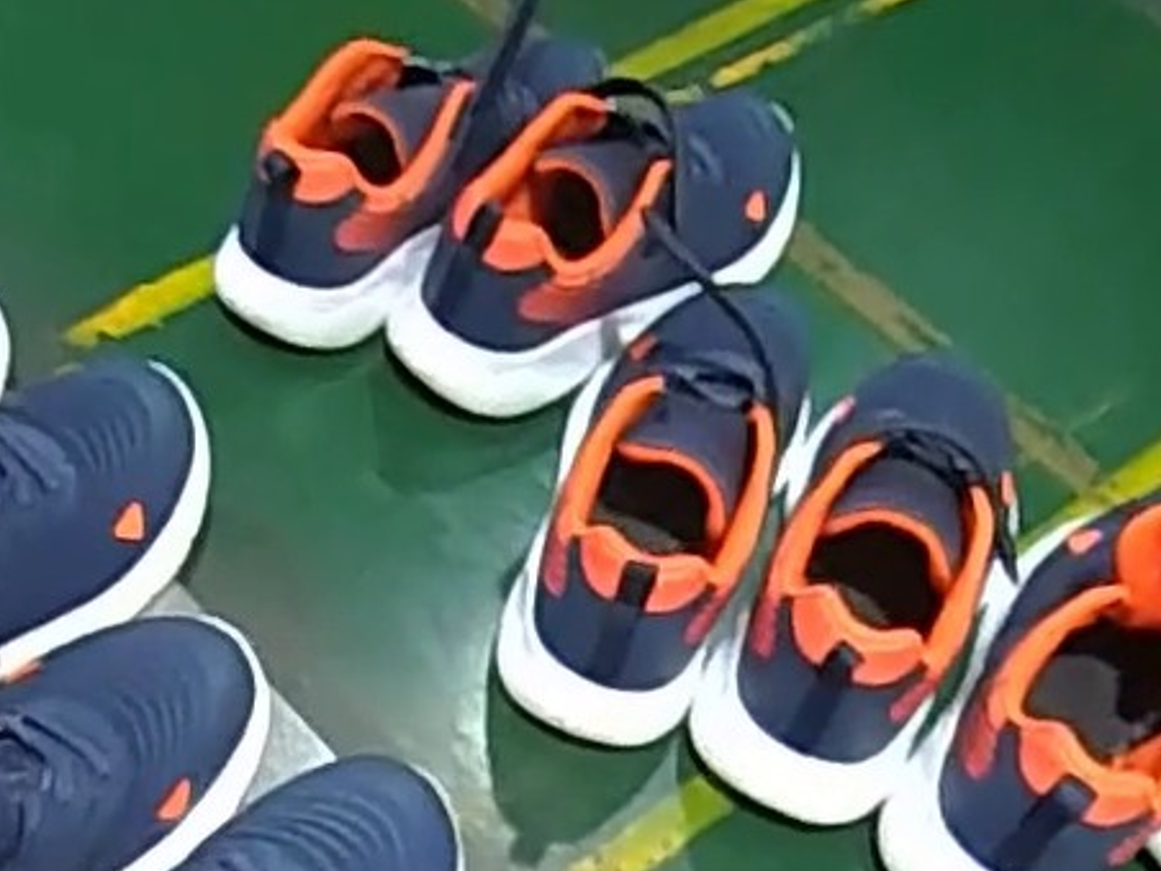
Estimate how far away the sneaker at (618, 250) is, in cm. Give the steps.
Opposite edges: (388, 347), (785, 109)
Physical span across the view ~ 21.7 cm
Span in the image = sqrt((785 - 388)**2 + (347 - 109)**2) = 463 px
Focal length ~ 1630 px
Distance from the camera = focal length * physical span / span in the image = 1630 * 21.7 / 463 = 76.4 cm
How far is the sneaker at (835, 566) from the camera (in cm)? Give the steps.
Opposite edges: (967, 365), (769, 811)
Physical span across the view ~ 20.0 cm
Span in the image = sqrt((967 - 769)**2 + (811 - 365)**2) = 488 px
Distance from the camera = focal length * physical span / span in the image = 1630 * 20.0 / 488 = 66.8 cm
